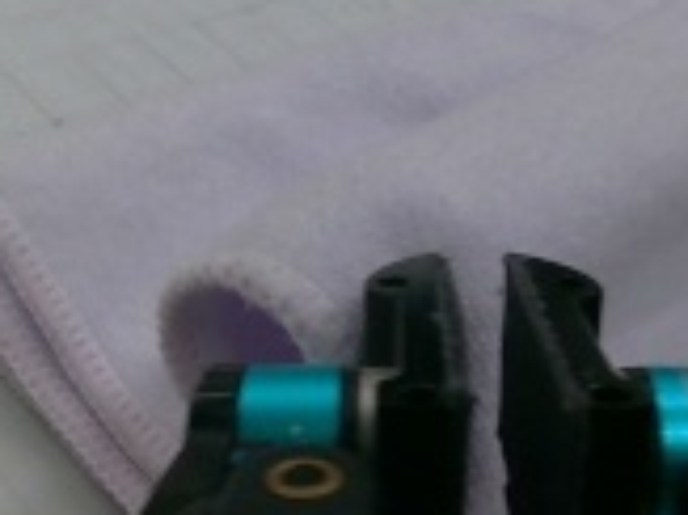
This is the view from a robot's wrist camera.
Which one's further back, the surface at (280, 158) or the surface at (386, 170)?
Answer:
the surface at (280, 158)
Which one's further back, the surface at (149, 183) or the surface at (52, 82)?
Answer:
the surface at (52, 82)
Which one's further back, the surface at (457, 192) or the surface at (293, 327)?
Answer:
the surface at (457, 192)
Depth reading at the surface at (664, 449)?
Answer:
3.0 inches
